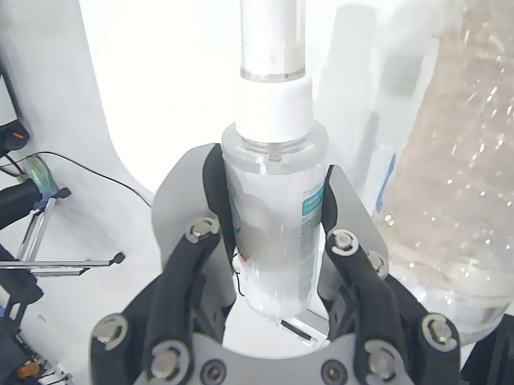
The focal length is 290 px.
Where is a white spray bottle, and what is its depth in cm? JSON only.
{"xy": [276, 147], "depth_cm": 9.9}
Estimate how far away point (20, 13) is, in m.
1.10
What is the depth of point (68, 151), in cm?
138.5
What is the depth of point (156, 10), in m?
0.17
